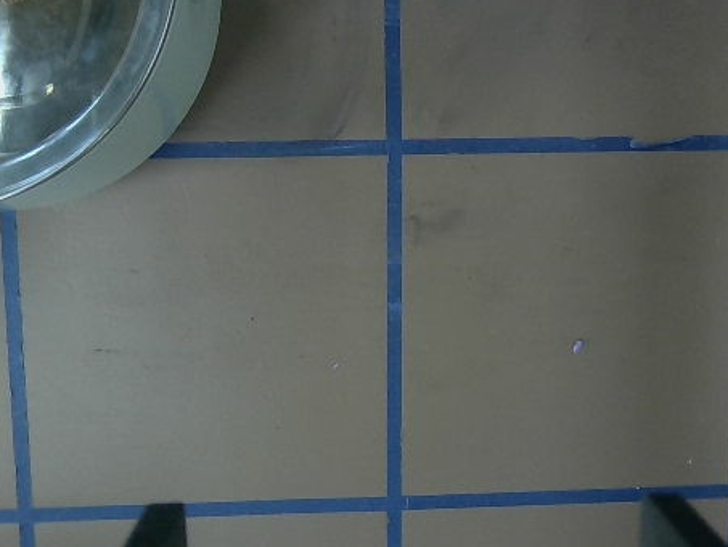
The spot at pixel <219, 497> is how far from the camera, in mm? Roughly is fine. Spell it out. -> Five hundred three millimetres.
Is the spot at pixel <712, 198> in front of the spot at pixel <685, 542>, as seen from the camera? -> No.
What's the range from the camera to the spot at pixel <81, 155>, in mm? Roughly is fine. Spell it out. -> Three hundred twenty-five millimetres.
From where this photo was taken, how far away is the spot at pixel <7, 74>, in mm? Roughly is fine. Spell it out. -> Three hundred ninety-three millimetres.
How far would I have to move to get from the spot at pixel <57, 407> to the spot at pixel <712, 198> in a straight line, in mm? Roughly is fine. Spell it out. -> Four hundred forty-nine millimetres.
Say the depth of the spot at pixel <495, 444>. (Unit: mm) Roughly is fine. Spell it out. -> Five hundred seven millimetres.
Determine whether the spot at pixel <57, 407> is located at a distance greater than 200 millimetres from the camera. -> Yes.
